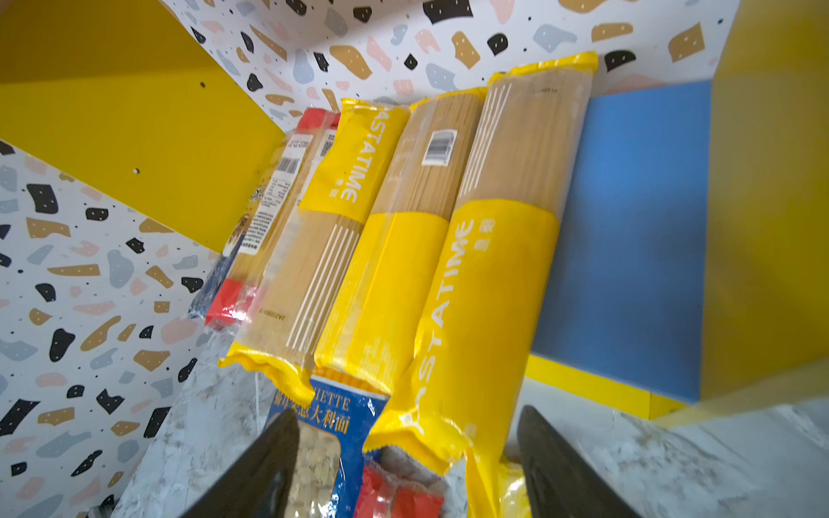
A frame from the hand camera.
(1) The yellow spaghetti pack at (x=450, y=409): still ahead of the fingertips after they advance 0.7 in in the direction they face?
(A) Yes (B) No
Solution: A
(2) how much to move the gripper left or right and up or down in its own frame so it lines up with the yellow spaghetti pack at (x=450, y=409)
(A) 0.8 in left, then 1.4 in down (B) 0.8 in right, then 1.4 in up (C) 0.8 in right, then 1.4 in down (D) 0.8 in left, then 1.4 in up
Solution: C
